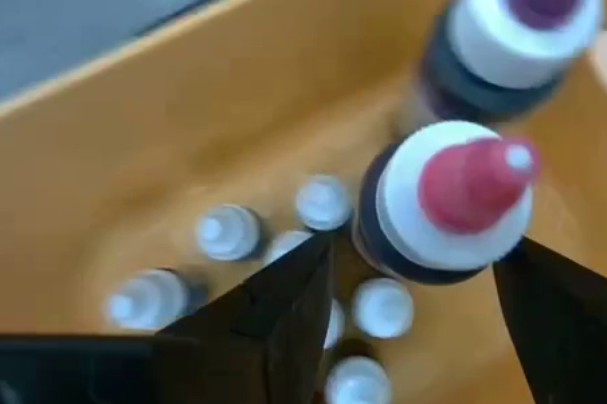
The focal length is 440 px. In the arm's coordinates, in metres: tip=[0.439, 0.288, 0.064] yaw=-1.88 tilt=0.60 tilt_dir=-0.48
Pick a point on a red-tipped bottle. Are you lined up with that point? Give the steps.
Red-tipped bottle: at (455, 197)
Spot straight below the gripper: (402, 250)
Gap right in the image ≈ -0.001 m
Gap up in the image ≈ 0.004 m
Image right, in the arm's axes = (cos(yaw), sin(yaw)) = (cos(-1.88), sin(-1.88)) = (-0.304, -0.953)
Image up, in the arm's axes = (-sin(yaw), cos(yaw)) = (0.953, -0.304)
Move = gap right × image right + gap up × image up = -0.001 × (-0.304, -0.953) + 0.004 × (0.953, -0.304) = (0.004, 0.000) m
Target = tip + move = (0.439, 0.288) + (0.004, 0.000) = (0.443, 0.288) m
Length of the move = √(0.004² + 0.000²) = 0.004 m
Lined up (within 0.02 m)? 0.004 < 0.02, so yes
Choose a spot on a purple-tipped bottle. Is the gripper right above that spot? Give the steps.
Purple-tipped bottle: at (520, 10)
Spot straight below the gripper: (402, 250)
Gap right in the image ≈ 0.015 m
Gap up in the image ≈ 0.042 m
Image right, in the arm's axes = (cos(yaw), sin(yaw)) = (cos(-1.88), sin(-1.88)) = (-0.304, -0.953)
Image up, in the arm's axes = (-sin(yaw), cos(yaw)) = (0.953, -0.304)
Move = gap right × image right + gap up × image up = 0.015 × (-0.304, -0.953) + 0.042 × (0.953, -0.304) = (0.035, -0.027) m
Target = tip + move = (0.439, 0.288) + (0.035, -0.027) = (0.474, 0.261) m
Length of the move = √(0.035² + (-0.027)²) = 0.044 m
Lined up (within 0.02 m)? 0.044 ≥ 0.02, so no
